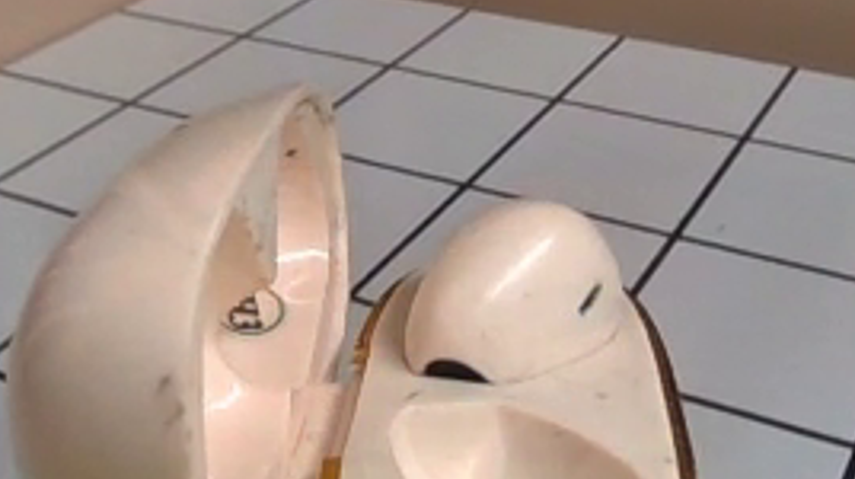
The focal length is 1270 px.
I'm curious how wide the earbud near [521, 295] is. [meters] 0.017 m
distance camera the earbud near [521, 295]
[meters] 0.089 m
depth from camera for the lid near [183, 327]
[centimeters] 6.4 cm
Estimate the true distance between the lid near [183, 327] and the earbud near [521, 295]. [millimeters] 31 mm
